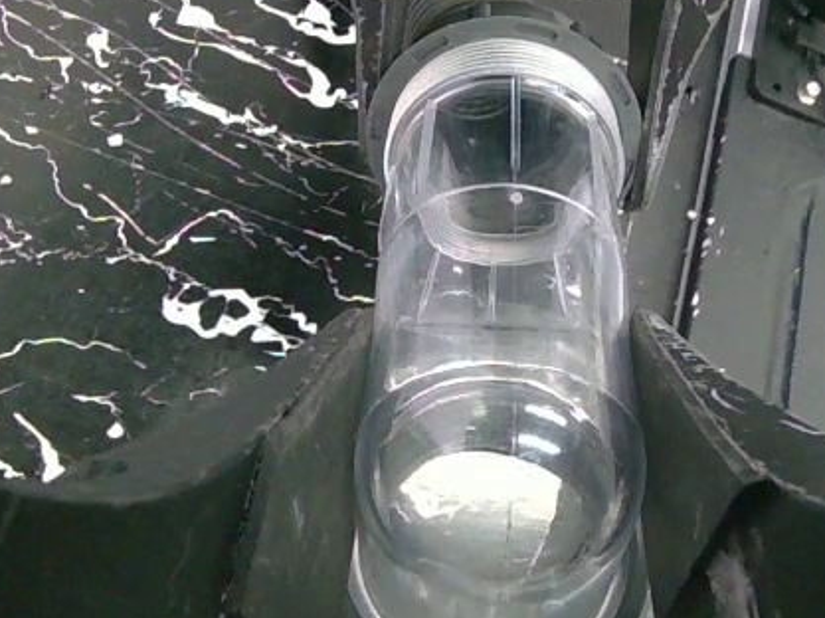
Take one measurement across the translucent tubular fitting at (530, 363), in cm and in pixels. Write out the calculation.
True span ≈ 4.3 cm
Endpoints: (373, 356), (628, 368)
Span in the image = sqrt((628 - 373)^2 + (368 - 356)^2) = 255 px
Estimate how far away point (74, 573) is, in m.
0.050
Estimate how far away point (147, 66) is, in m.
0.383
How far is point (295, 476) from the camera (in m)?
0.096
